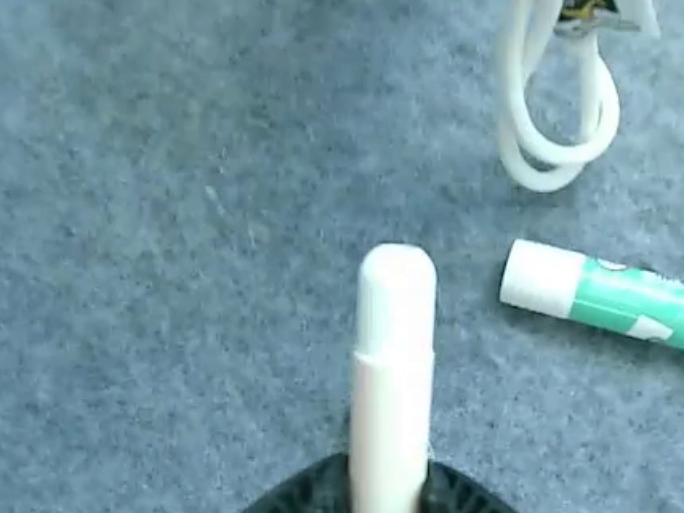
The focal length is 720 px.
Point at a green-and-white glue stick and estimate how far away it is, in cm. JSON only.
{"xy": [647, 302], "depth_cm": 21.0}
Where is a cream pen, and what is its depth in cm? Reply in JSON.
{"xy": [390, 372], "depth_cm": 10.8}
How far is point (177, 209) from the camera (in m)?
0.257
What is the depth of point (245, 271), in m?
0.250
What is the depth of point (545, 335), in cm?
23.1
